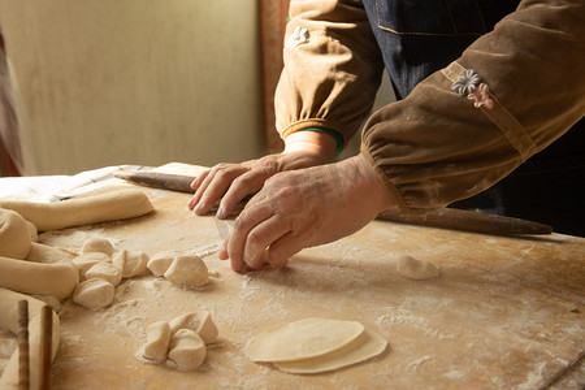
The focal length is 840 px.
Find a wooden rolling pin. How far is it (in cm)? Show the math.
Position in the image: (391, 213)
Opposite edges: (115, 174), (551, 229)
Span in the image = √((551 - 115)² + (229 - 174)²) = 439 px
True span ≈ 53.0 cm
Distance = focal length × true span / span in the image = 840 × 53.0 / 439 = 101.4 cm
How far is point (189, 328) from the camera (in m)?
0.79
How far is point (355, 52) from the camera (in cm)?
119.1
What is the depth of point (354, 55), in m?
1.17
